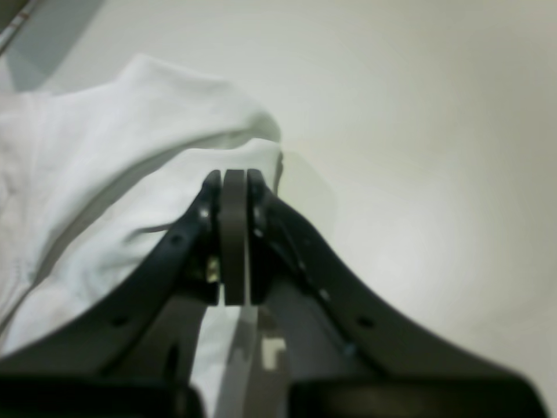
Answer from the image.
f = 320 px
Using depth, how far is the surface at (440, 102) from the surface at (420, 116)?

0.7 inches

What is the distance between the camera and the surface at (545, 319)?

7.4 inches

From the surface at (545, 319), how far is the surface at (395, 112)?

6.4 inches

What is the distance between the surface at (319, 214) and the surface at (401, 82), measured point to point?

4.9 inches

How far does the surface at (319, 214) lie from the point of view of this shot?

9.3 inches

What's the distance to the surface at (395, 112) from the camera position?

9.7 inches

